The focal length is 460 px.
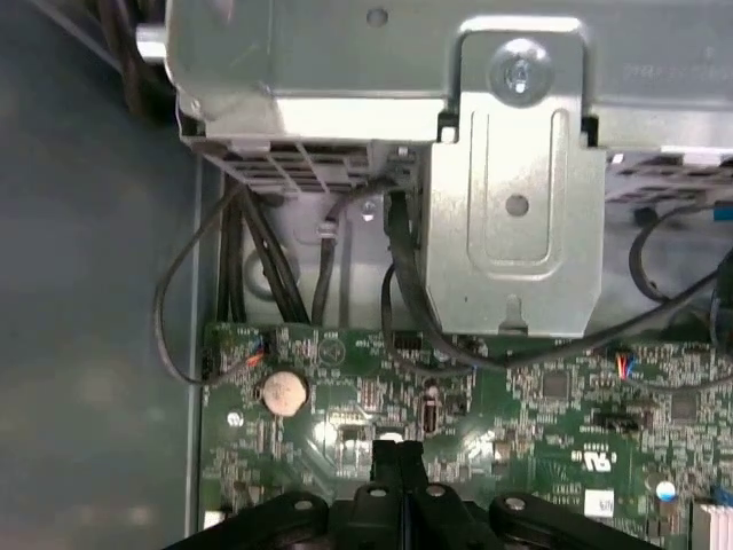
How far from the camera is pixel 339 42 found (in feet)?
0.42

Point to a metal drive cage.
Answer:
(515, 195)

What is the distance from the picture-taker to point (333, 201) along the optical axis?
219 mm

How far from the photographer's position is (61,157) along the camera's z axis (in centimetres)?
11.7

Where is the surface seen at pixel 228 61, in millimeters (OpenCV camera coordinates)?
(-38, -62, 128)

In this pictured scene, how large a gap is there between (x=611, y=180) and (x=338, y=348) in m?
0.13

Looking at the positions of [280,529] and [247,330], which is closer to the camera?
[280,529]

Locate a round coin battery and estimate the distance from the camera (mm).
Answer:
(283, 393), 204 mm

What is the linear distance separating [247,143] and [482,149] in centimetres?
6.8

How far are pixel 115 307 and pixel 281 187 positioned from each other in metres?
0.09

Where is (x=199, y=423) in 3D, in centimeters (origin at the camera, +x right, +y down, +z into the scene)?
(-7.7, 6.7, 21.3)

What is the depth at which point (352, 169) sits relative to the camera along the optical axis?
164 millimetres

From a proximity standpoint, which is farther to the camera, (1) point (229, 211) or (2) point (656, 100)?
(1) point (229, 211)

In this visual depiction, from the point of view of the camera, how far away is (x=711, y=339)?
0.639 ft

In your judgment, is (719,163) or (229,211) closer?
(719,163)

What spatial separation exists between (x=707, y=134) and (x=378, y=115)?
0.09m

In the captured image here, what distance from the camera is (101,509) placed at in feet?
0.46

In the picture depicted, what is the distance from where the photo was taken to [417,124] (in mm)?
128

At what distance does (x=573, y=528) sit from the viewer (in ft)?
0.31
